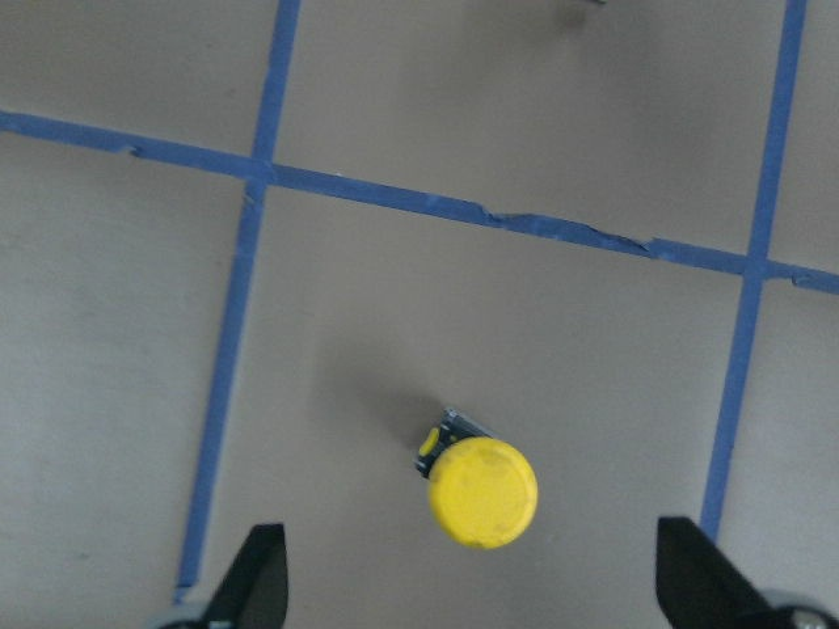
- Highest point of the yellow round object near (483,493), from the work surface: 7 cm
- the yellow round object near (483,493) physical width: 4 cm
